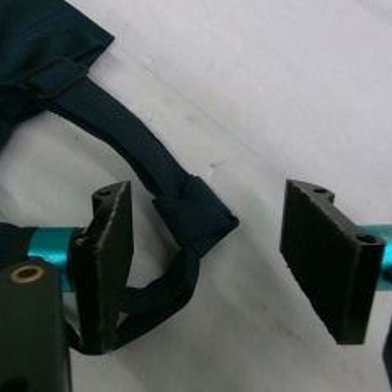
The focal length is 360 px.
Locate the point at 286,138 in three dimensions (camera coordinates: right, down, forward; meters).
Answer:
(0.031, -0.020, 0.126)

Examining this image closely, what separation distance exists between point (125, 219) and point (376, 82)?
0.106 metres

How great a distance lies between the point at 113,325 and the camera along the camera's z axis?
0.073 meters

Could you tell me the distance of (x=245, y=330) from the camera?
0.109 meters

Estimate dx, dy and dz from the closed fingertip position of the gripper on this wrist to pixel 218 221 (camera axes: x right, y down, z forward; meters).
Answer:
(0.006, 0.001, -0.005)

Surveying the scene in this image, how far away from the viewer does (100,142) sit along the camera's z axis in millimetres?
124

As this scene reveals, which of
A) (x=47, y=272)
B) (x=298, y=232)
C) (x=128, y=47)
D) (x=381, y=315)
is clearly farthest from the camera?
(x=128, y=47)

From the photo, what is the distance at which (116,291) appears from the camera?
76 mm

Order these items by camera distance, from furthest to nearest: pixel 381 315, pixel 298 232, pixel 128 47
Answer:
pixel 128 47, pixel 381 315, pixel 298 232

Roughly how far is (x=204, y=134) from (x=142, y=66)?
0.036m

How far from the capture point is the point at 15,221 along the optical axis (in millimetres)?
115

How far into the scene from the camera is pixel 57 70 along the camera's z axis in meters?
0.106

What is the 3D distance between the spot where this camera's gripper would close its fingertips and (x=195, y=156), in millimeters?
23

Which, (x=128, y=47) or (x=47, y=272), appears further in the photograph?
(x=128, y=47)

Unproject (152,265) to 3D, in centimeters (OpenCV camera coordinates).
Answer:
(-1.4, 2.2, 11.3)

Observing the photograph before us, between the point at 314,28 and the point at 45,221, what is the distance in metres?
0.122

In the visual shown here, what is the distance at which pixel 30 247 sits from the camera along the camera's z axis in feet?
0.233

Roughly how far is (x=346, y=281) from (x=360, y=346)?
2.10 inches

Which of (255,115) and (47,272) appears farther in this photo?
(255,115)

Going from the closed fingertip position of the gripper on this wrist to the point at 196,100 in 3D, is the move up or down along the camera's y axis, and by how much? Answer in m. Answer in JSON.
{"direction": "up", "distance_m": 0.041}

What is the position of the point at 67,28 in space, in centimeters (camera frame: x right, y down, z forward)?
(-4.6, -6.0, 12.3)

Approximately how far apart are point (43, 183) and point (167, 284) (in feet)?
0.181

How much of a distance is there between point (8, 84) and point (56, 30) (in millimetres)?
29

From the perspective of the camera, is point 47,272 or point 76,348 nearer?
point 47,272

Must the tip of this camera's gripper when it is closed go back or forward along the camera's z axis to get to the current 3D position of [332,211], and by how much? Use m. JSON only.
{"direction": "back", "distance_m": 0.036}

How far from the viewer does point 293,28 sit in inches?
5.45

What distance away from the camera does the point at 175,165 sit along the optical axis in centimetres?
11.8
